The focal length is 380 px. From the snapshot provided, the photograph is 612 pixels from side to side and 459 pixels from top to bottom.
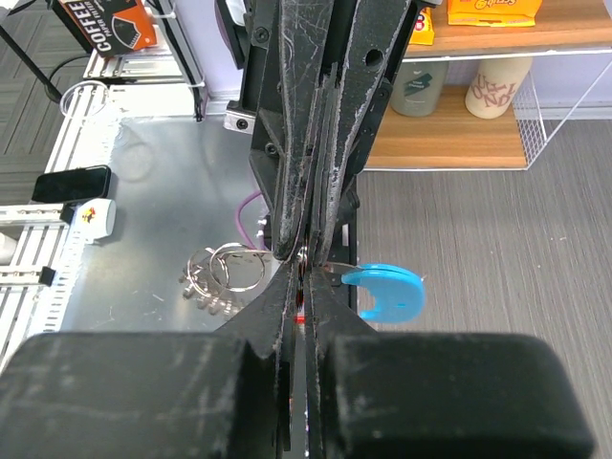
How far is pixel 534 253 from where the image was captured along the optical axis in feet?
1.946

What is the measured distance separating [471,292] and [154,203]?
0.562 metres

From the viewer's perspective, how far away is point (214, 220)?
0.656 meters

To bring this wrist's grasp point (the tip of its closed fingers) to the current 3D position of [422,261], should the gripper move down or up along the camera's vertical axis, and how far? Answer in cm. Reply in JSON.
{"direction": "down", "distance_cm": 3.4}

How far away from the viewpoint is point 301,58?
14.2 centimetres

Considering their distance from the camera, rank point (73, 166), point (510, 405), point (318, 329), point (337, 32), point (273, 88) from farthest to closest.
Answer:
point (73, 166) → point (273, 88) → point (337, 32) → point (318, 329) → point (510, 405)

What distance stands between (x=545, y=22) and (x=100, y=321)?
0.758 metres

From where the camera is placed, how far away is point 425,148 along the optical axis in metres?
0.677

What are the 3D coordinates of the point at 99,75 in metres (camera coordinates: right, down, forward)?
(-0.464, -0.344, 0.829)

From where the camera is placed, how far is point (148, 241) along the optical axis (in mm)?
648

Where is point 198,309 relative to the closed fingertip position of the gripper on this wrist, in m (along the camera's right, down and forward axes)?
(-0.169, 0.109, 0.441)

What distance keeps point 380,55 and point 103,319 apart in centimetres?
61.3

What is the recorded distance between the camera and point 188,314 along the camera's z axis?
59.2 centimetres

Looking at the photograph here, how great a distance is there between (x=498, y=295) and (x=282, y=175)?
1.757 feet

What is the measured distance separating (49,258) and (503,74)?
828 millimetres

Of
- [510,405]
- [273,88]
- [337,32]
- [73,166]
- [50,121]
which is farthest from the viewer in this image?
[50,121]

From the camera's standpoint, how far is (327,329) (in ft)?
0.271

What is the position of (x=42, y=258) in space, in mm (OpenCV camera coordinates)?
(-465, 52, 650)

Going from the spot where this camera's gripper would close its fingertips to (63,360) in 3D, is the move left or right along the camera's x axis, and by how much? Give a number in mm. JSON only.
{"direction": "left", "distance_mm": 19}

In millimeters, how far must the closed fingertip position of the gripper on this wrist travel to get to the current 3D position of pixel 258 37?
105

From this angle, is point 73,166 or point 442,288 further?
point 73,166

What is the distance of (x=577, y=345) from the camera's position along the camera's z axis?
53.0cm

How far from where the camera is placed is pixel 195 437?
0.038m

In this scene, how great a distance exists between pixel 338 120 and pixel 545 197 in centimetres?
62.9

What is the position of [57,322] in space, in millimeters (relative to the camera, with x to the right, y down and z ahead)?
(-405, 152, 601)

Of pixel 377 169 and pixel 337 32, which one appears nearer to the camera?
pixel 337 32
